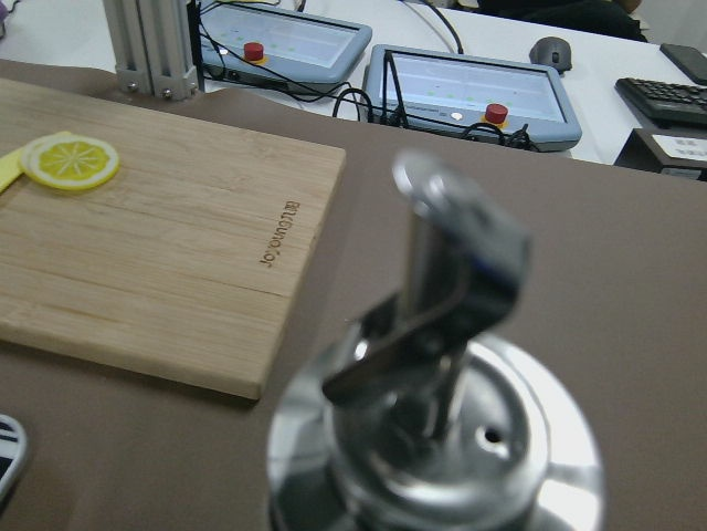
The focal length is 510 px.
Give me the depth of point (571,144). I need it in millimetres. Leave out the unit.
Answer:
672
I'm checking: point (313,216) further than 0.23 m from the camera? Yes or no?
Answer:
yes
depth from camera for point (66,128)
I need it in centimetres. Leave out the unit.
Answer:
40.8
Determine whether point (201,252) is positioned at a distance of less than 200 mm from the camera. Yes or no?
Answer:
no
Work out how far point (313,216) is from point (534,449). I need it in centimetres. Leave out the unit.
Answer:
23.5
